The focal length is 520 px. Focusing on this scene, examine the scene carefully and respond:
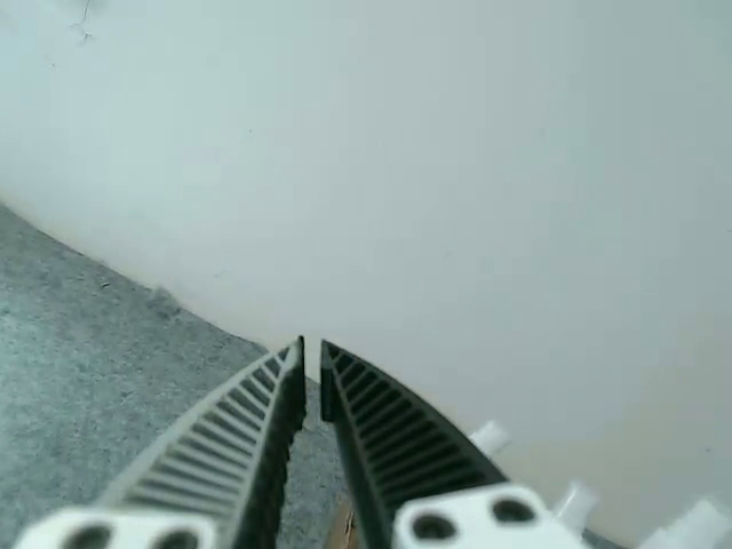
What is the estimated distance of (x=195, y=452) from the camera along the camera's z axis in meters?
0.089

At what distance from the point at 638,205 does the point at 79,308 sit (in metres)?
0.463

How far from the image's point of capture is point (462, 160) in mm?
414

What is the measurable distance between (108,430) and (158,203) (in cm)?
23.0

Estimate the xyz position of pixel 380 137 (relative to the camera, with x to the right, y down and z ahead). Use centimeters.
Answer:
(1.3, -11.8, 42.6)

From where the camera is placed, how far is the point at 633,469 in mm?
471

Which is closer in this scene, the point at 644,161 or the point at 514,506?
the point at 514,506

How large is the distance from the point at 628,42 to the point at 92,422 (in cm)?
46.1

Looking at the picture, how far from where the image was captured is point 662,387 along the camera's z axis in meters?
0.435

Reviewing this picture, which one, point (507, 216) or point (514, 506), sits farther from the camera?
point (507, 216)

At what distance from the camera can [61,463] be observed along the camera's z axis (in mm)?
337

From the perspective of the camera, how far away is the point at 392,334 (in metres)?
0.486

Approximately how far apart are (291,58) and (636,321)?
0.354 metres

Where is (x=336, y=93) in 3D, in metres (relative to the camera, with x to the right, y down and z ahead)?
(-0.023, -0.153, 0.422)

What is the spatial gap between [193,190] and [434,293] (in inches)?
9.70

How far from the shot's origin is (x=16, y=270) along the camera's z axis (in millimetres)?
448

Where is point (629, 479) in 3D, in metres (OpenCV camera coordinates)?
(0.244, 0.183, 0.476)

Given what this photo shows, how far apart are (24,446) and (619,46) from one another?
48.2 cm

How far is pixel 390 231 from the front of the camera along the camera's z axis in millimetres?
449

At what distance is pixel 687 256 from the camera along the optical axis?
1.291ft
